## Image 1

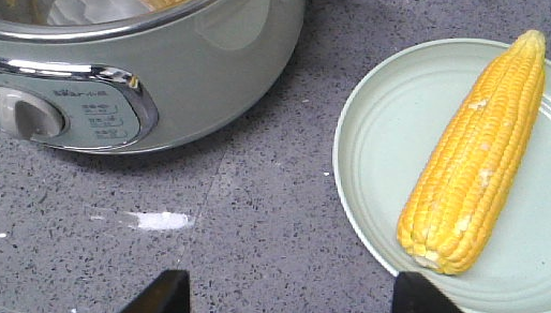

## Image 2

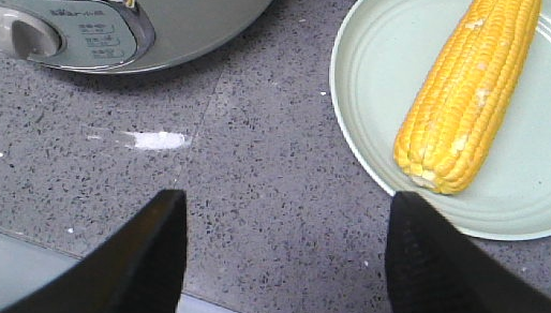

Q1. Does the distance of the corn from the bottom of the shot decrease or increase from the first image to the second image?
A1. Increase.

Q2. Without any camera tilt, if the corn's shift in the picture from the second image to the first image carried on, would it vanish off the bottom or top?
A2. Bottom.

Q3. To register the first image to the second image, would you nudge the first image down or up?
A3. Up.

